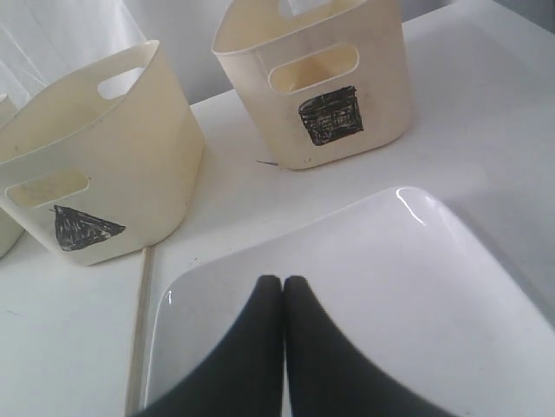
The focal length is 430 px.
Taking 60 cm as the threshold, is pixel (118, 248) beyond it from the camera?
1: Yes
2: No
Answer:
2
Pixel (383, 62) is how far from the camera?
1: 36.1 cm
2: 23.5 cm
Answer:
1
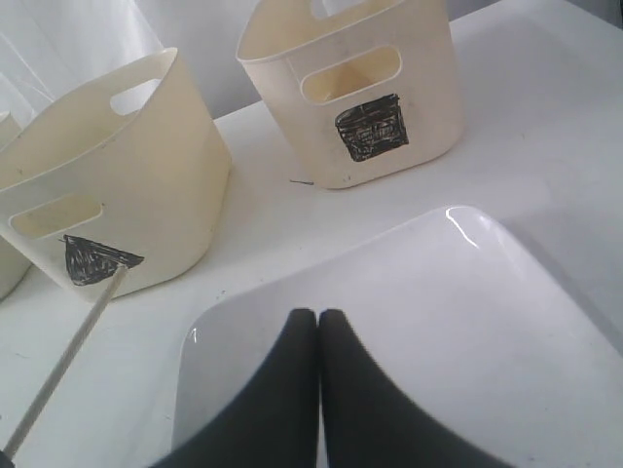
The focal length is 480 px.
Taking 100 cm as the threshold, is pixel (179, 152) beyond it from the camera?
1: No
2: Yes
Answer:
1
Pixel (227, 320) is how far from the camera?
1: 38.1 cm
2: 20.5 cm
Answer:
1
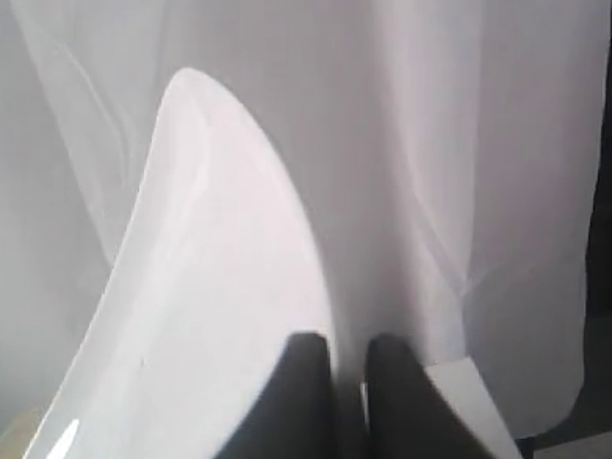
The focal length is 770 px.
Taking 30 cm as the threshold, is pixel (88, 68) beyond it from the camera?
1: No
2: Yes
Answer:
2
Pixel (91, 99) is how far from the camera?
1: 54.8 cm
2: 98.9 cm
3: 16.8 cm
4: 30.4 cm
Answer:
1
